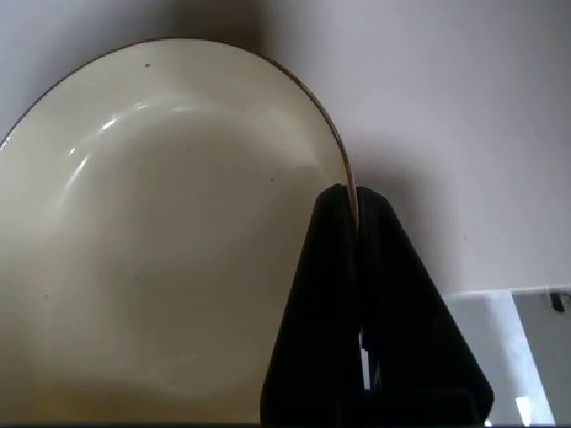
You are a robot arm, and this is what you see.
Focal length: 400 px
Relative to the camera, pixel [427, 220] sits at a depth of fifteen centimetres.
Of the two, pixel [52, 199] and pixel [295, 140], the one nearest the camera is pixel [295, 140].
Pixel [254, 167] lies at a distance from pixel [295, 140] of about two centimetres.
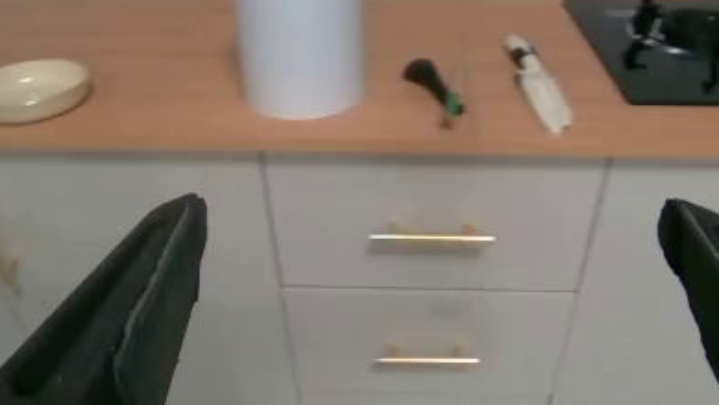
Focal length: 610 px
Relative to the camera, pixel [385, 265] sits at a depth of seventy-five centimetres.
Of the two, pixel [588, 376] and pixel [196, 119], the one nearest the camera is pixel [196, 119].
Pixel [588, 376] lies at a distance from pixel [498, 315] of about nineteen centimetres.
